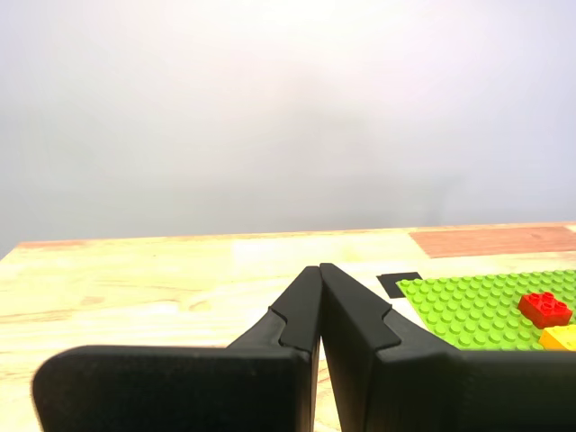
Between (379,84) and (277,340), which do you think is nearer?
(277,340)

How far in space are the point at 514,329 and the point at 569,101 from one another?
105.2 centimetres

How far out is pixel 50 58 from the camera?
2.737ft

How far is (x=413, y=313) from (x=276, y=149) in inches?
27.99

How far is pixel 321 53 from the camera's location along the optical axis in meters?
0.916

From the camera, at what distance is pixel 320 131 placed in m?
0.999

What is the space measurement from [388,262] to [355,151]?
63.0 cm

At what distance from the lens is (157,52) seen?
862 mm

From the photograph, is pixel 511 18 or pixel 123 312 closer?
pixel 123 312

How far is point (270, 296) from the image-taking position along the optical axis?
39.1cm

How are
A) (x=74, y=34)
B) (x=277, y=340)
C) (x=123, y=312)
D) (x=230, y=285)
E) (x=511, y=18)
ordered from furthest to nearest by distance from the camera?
1. (x=511, y=18)
2. (x=74, y=34)
3. (x=230, y=285)
4. (x=123, y=312)
5. (x=277, y=340)

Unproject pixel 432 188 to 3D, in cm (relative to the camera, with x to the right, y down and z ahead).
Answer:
(46.6, -8.5, 112.0)

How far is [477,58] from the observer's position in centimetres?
97.4

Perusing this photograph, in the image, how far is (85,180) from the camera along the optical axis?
0.961m

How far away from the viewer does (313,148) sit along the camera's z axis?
101.4 centimetres

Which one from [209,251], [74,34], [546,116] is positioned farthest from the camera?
[546,116]

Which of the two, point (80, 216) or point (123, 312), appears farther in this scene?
point (80, 216)

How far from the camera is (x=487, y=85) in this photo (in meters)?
1.008

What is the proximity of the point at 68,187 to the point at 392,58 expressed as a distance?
0.948 metres

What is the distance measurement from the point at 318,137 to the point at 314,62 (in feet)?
0.645

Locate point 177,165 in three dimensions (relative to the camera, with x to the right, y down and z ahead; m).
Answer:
(-0.298, -0.139, 0.978)

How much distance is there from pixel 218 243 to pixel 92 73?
2.143 feet

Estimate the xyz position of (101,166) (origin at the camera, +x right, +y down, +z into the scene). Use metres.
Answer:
(-0.498, -0.133, 0.951)
